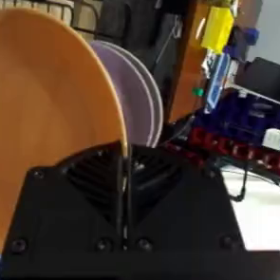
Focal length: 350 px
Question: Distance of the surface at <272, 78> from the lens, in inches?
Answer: It's about 106.1in away.

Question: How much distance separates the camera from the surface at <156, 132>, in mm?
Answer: Around 417mm.

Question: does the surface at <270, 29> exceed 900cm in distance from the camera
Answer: no

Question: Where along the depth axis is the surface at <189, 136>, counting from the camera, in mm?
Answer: The surface at <189, 136> sits about 4850mm away.

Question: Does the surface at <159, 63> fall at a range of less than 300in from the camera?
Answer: yes

